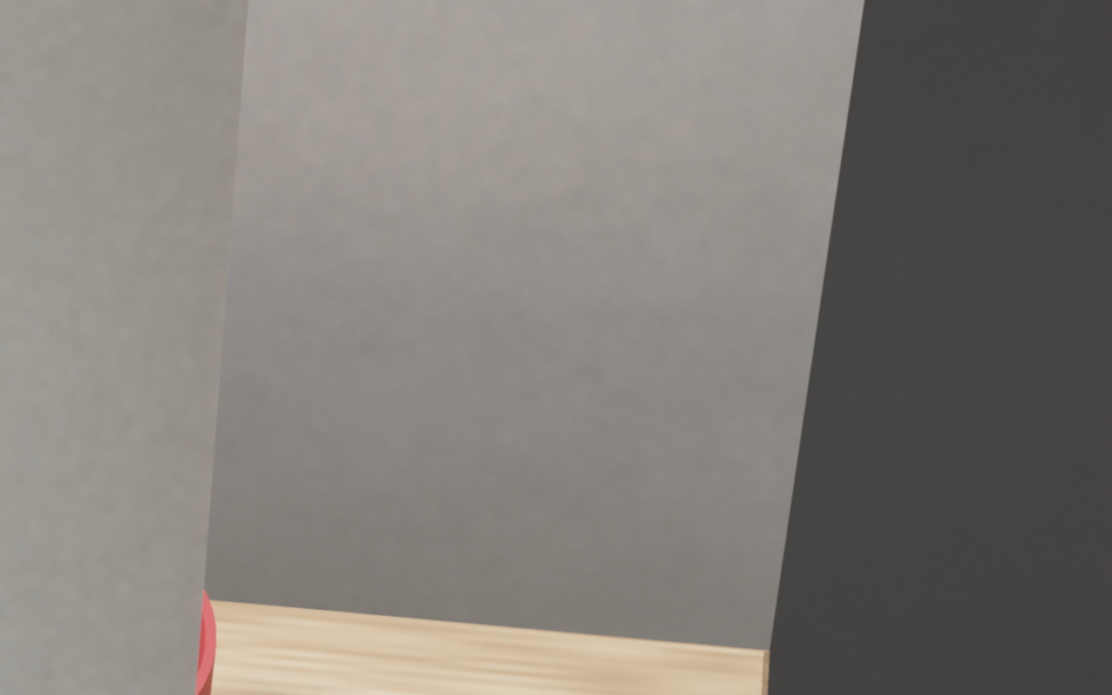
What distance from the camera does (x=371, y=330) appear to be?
3.136ft

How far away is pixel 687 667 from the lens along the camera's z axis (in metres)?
0.845

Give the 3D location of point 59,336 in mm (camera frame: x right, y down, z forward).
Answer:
(-61, -1, 330)

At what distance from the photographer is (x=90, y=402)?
0.340m

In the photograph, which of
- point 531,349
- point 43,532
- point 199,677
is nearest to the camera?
point 43,532

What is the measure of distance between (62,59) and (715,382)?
672 millimetres

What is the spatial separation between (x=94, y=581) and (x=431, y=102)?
511mm

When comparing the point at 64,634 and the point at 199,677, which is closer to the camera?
the point at 64,634

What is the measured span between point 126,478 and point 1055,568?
4.931 ft

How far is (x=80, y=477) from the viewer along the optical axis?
350mm

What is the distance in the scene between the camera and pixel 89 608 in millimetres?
369

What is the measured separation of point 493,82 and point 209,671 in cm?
21.7

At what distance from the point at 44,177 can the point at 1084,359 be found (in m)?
1.661

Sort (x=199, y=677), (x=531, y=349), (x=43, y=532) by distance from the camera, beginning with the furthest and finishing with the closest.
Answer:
(x=531, y=349) > (x=199, y=677) > (x=43, y=532)

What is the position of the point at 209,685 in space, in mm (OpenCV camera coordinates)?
(-97, 94, 756)

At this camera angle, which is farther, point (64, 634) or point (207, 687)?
point (207, 687)

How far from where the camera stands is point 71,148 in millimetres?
309

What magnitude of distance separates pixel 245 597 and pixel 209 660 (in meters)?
0.348

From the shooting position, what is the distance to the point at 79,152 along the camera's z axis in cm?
31.0

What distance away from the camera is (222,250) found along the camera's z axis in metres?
0.346

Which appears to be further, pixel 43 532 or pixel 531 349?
pixel 531 349

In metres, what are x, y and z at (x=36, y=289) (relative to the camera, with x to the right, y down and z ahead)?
(-0.062, -0.007, 0.323)

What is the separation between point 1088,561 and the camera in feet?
5.919
